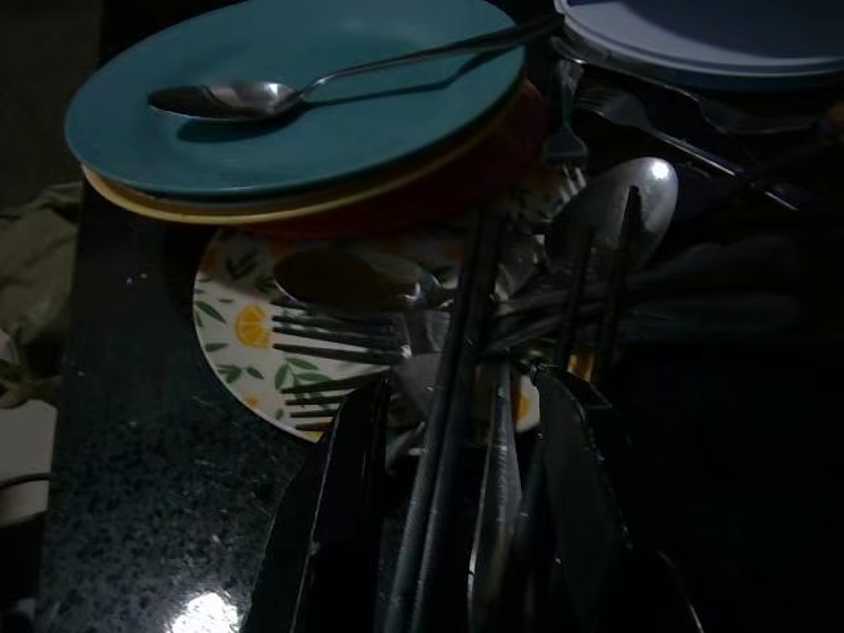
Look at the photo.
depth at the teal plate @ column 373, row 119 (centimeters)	23.9
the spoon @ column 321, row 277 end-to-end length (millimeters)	68
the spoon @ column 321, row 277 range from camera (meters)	0.217
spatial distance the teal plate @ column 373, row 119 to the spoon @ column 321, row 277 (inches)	3.1
